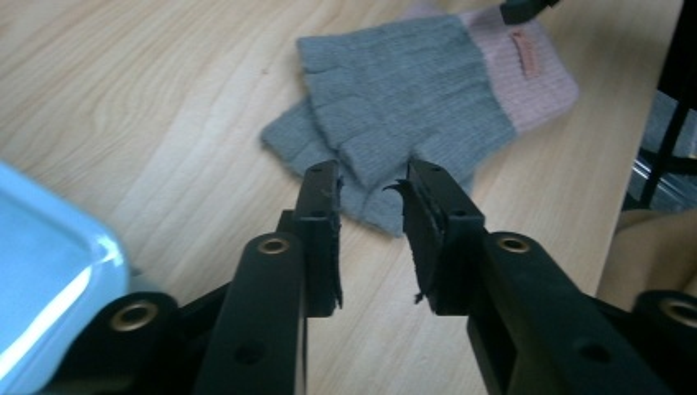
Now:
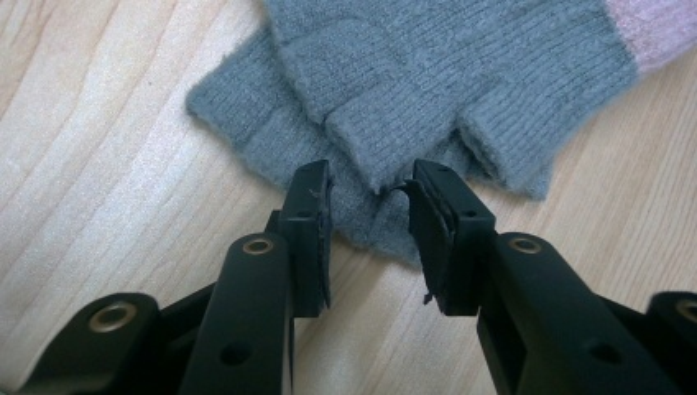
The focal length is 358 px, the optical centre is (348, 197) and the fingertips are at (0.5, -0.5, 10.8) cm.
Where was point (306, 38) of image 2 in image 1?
[330, 105]
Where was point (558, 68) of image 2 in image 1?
[470, 127]
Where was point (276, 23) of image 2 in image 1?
[314, 96]
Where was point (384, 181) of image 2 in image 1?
[369, 182]
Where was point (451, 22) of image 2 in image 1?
[408, 100]
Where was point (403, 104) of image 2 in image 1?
[382, 141]
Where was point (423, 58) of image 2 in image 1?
[393, 118]
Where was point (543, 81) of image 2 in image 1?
[462, 133]
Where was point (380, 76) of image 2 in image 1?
[369, 126]
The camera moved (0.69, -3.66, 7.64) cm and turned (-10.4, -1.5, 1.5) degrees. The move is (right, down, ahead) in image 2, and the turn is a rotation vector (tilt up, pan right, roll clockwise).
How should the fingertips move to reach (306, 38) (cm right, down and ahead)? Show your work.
Match in image 1: (330, 105)
Lens distortion: small
With the camera's turn undone = (330, 105) rotated by (10.4, 1.5, -1.5) degrees = (335, 32)
Parallax in x = 335 - 306 = 29 px
Pixels from centre = 335 - 348 = -13 px
Depth = (focal length × move right - pixels from centre × move ahead) / parallax = (358 × 0.69 - (-13) × 7.64) / 29 = (247.02 - (-99.32)) / 29 = 346.34 / 29 = 11.9 cm
Right of the camera = (x - centre x) × depth / focal length = (306 - 348) × 11.9 / 358 = -1.4 cm
Down from the camera = (y - centre y) × depth / focal length = (38 - 197) × 11.9 / 358 = -5.3 cm
From the fingertips = (right, down, depth) - fingertips = (-1.4, -5.3, 11.9) - (0.5, -0.5, 10.8) = (-1.9, -4.8, 1.1) cm
Between the fingers? no
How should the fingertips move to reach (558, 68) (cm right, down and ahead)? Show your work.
Match in image 1: (470, 127)
Lens distortion: small
With the camera's turn undone = (470, 127) rotated by (10.4, 1.5, -1.5) degrees = (485, 52)
Parallax in x = 485 - 558 = -73 px
Pixels from centre = 485 - 348 = 137 px
Depth = (focal length × move right - pixels from centre × move ahead) / parallax = (358 × 0.69 - 137 × 7.64) / (-73) = (247.02 - 1046.68) / (-73) = -799.66 / (-73) = 11.0 cm
Right of the camera = (x - centre x) × depth / focal length = (558 - 348) × 11.0 / 358 = 6.5 cm
Down from the camera = (y - centre y) × depth / focal length = (68 - 197) × 11.0 / 358 = -4.0 cm
From the fingertips = (right, down, depth) - fingertips = (6.5, -4.0, 11.0) - (0.5, -0.5, 10.8) = (6.0, -3.5, 0.2) cm
Between the fingers? no
